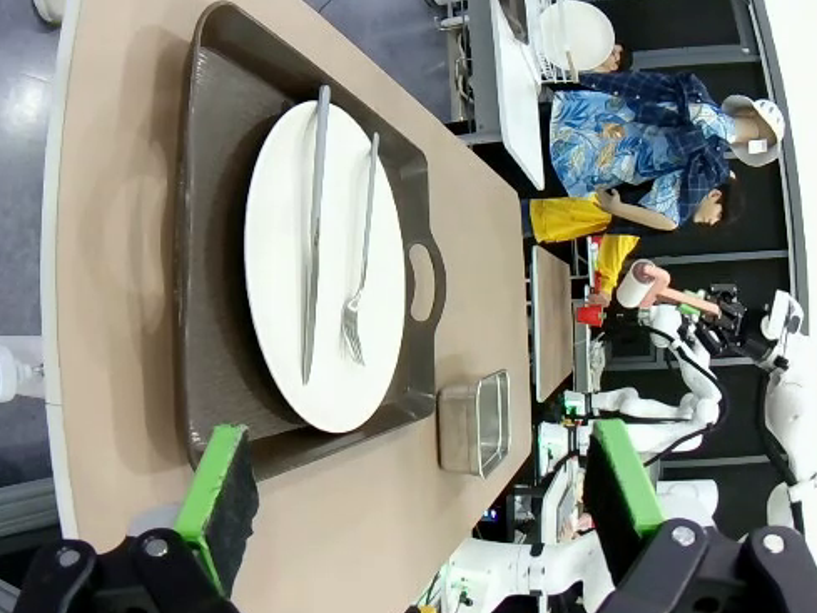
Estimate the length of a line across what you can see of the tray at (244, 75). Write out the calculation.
Actual size ≈ 28.7 cm
Edge pixels: (310, 62), (310, 461)
Apparent size = 461 − 62 = 399 px
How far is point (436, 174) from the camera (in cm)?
78.8
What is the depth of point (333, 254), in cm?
47.5
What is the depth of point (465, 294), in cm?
87.6
